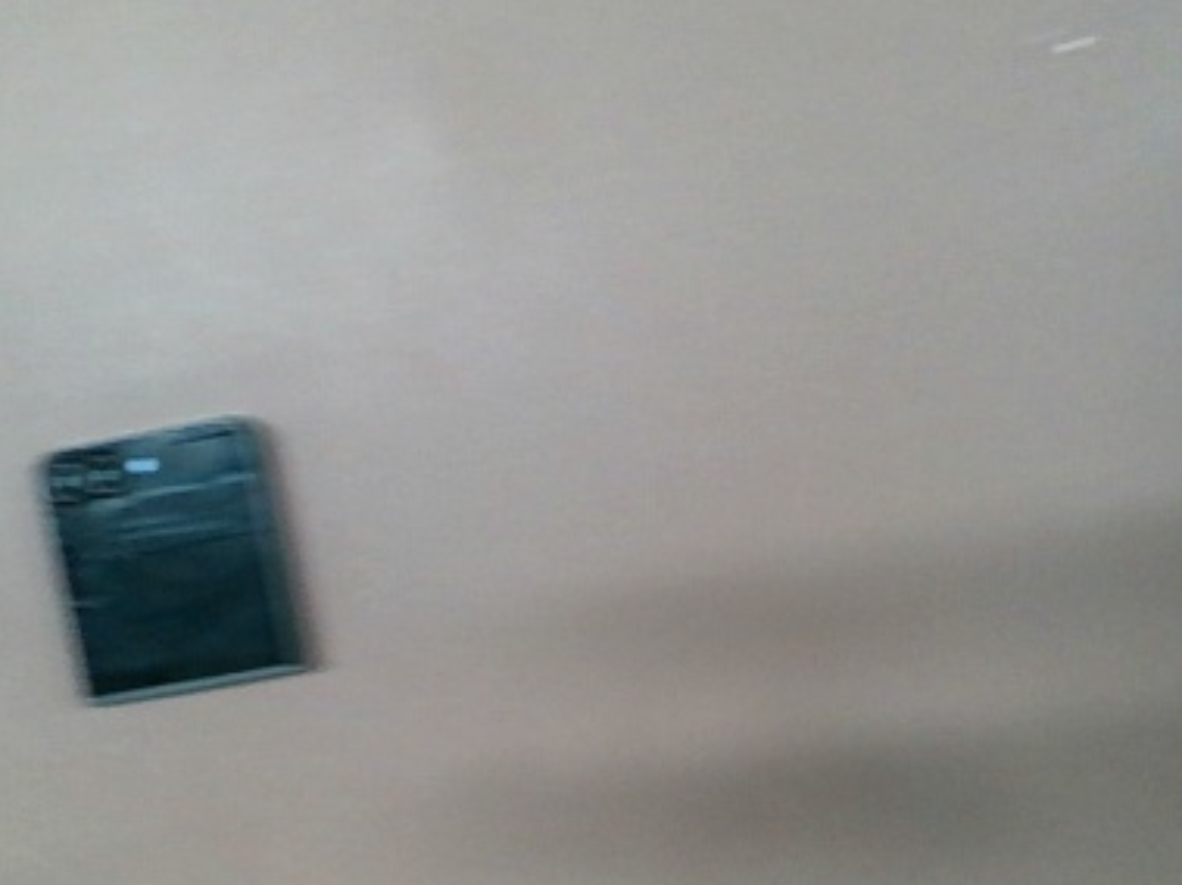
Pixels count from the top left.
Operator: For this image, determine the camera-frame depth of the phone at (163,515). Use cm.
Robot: That's 39.1 cm.
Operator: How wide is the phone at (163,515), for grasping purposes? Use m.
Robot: Roughly 0.075 m.
